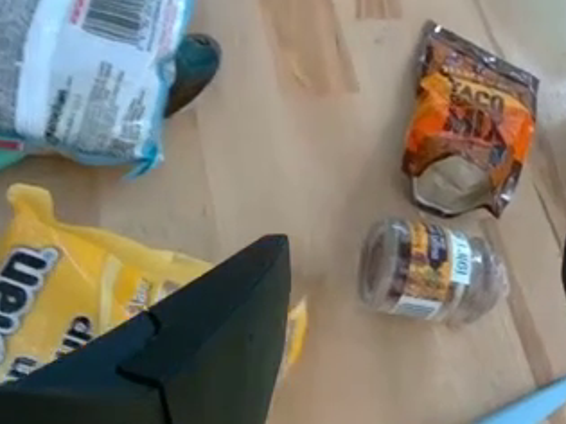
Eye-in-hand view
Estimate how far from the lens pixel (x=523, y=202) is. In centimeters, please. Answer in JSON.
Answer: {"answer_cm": 30.5}
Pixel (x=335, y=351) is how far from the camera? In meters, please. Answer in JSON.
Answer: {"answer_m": 0.258}
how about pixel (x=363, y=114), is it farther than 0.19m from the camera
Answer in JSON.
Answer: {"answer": true}
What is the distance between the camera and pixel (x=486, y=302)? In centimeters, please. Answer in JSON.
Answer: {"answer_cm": 24.5}
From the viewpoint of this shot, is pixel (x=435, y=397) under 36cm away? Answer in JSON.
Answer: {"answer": true}
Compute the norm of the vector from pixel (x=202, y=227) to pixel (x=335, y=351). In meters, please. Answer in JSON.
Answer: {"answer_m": 0.079}
